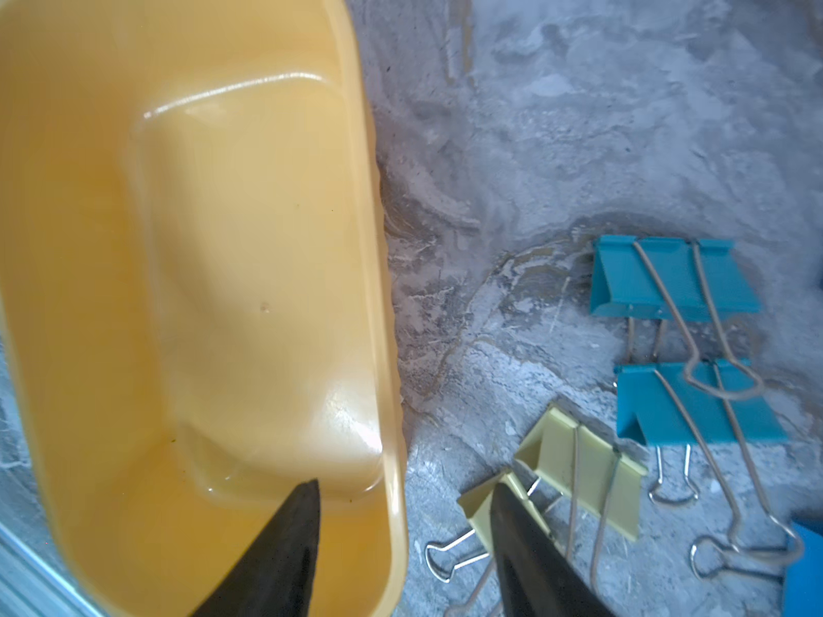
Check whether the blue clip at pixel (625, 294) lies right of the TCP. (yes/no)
Yes
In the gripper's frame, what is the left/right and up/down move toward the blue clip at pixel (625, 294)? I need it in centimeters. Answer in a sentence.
The alignment correction needed for the blue clip at pixel (625, 294) in the tool frame is 8.6 cm to the right and 3.0 cm up.
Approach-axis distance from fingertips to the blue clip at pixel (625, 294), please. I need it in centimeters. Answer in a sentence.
To be level with the blue clip at pixel (625, 294), the gripper must still advance 6.1 cm.
